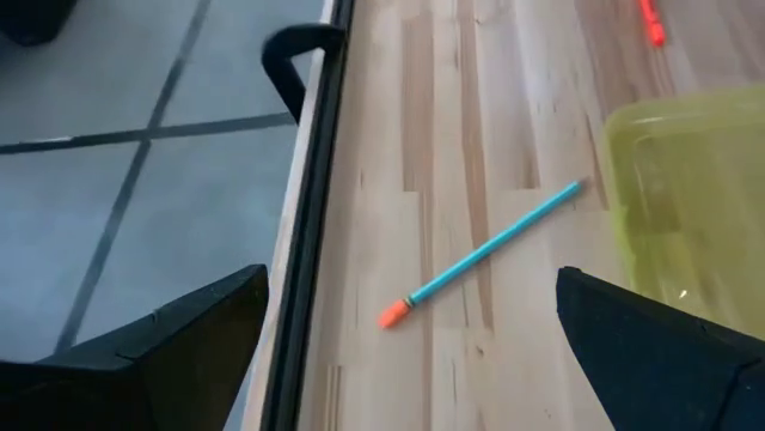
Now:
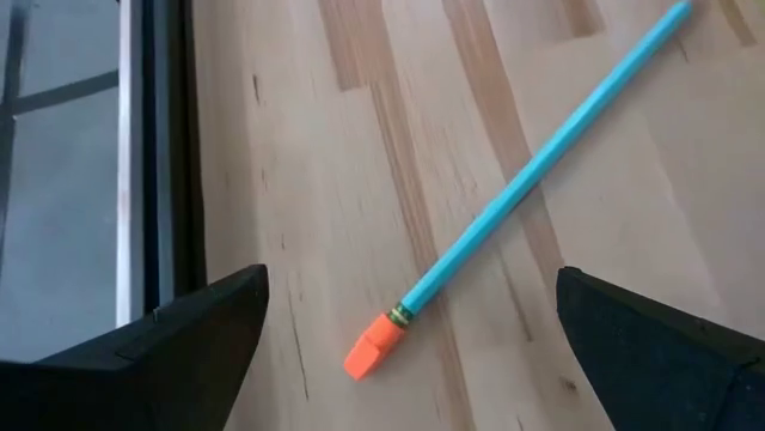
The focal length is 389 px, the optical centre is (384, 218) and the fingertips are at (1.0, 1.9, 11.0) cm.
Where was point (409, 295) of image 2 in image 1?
[415, 293]
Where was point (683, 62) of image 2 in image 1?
[573, 211]
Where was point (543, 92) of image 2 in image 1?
[502, 211]
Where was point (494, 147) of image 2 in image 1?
[472, 232]
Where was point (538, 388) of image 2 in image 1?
[465, 350]
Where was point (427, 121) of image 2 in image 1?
[442, 214]
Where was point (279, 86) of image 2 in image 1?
[373, 182]
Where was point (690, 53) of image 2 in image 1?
[577, 207]
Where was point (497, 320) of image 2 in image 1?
[454, 315]
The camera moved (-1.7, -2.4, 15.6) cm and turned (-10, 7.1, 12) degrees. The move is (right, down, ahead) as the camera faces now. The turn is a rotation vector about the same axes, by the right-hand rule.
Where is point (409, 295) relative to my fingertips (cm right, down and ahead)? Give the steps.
Same point in image 1: (415, 293)
Lens distortion: small
Corrected for the turn = (415, 293) rotated by (10, -7.1, -12) degrees = (374, 222)
Parallax in y = 222 − 295 = -73 px
Pixels from centre = 222 − 218 = 4 px
Depth = (focal length × move down − pixels from centre × move ahead) / parallax = (389 × (-2.4) − 4 × 15.6) / (-73) = (-933.6 − 62.4) / (-73) = -996 / (-73) = 13.6 cm
Right of the camera = (x − centre x) × depth / focal length = (409 − 384) × 13.6 / 389 = 0.9 cm
Down from the camera = (y − centre y) × depth / focal length = (295 − 218) × 13.6 / 389 = 2.7 cm
Offset = (right, down, depth) − fingertips = (0.9, 2.7, 13.6) − (1.0, 1.9, 11.0) = (-0.1, 0.8, 2.6) cm
Between the fingers? no
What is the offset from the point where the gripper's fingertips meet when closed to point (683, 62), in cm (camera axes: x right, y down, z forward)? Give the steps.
Same point in image 1: (573, 211)
Lens distortion: small
Corrected for the turn = (573, 211) rotated by (10, -7.1, -12) degrees = (508, 111)
Parallax in x = 508 − 683 = -175 px
Pixels from centre = 508 − 384 = 124 px
Depth = (focal length × move right − pixels from centre × move ahead) / parallax = (389 × (-1.7) − 124 × 15.6) / (-175) = (-661.3 − 1934.4) / (-175) = -2595.7 / (-175) = 14.8 cm
Right of the camera = (x − centre x) × depth / focal length = (683 − 384) × 14.8 / 389 = 11.4 cm
Down from the camera = (y − centre y) × depth / focal length = (62 − 218) × 14.8 / 389 = -5.9 cm
Offset = (right, down, depth) − fingertips = (11.4, -5.9, 14.8) − (1.0, 1.9, 11.0) = (10.4, -7.8, 3.8) cm
Between the fingers? no
